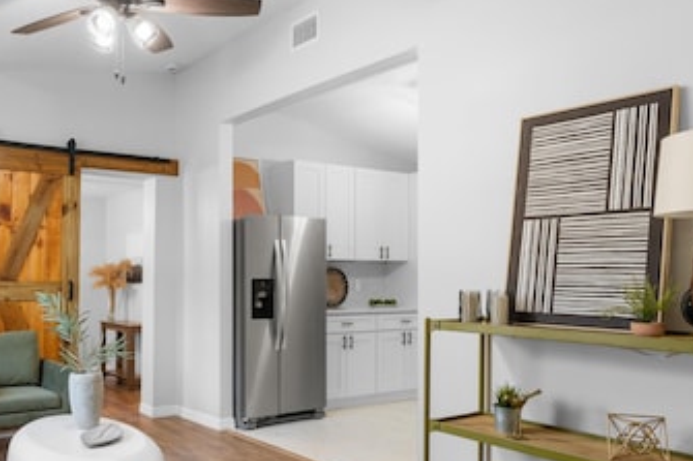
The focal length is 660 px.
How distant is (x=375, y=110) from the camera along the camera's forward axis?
21.6 ft

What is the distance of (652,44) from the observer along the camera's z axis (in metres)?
2.89

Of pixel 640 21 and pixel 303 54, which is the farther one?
pixel 303 54

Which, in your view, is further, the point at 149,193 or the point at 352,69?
the point at 149,193

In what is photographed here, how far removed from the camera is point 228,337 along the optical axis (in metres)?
5.24

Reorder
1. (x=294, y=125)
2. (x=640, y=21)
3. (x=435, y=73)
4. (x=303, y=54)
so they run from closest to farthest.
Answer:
(x=640, y=21)
(x=435, y=73)
(x=303, y=54)
(x=294, y=125)

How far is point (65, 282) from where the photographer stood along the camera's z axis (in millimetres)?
5022

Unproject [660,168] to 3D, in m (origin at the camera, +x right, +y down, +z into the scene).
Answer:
(1.03, -0.20, 2.48)

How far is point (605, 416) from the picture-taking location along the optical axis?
9.48 feet

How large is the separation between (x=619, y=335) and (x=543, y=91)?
3.93ft

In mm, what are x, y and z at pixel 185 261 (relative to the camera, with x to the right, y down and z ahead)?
(-1422, 271, 5640)

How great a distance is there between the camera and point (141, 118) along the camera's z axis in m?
5.61

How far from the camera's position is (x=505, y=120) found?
334 centimetres

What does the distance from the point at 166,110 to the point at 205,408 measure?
8.65 feet

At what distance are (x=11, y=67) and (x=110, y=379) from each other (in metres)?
3.91

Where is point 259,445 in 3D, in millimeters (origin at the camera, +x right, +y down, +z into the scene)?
(-640, 1576, 4698)

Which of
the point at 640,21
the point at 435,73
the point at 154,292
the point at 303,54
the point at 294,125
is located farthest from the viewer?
the point at 294,125

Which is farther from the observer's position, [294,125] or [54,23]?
[294,125]

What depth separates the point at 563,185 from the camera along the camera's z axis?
120 inches

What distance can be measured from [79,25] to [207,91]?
1.37m

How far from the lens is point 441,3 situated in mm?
3668

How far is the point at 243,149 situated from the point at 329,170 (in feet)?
2.79

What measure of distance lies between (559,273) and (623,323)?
33 cm
